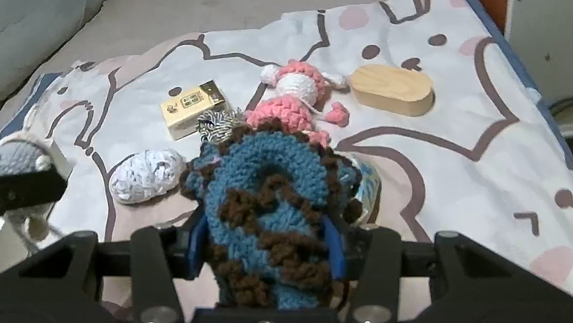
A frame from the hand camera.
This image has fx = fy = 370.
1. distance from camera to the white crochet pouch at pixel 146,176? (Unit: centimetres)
About 32.6 centimetres.
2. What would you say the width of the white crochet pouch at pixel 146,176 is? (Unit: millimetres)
About 46 millimetres.
